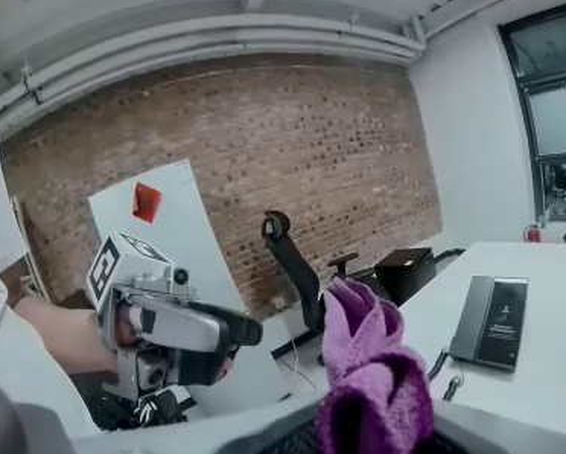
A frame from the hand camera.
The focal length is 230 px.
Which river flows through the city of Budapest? The Danube flows through Budapest.
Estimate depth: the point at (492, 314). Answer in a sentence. I'd say 26.2 centimetres.
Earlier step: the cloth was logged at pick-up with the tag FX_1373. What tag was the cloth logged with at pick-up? The cloth was logged with the tag FX_1373.
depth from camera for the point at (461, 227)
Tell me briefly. Close to 217.3 centimetres.
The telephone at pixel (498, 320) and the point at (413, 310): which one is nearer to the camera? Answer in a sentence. The telephone at pixel (498, 320) is closer to the camera.
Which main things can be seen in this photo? Purple cloth, desk phone, hand-held gripper, black chair, white desks, brick wall, window
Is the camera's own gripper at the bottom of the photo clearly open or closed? It can't be clearly told, because the purple cloth hides the place where any jaws would meet.
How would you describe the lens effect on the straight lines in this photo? Curved by wide-angle distortion
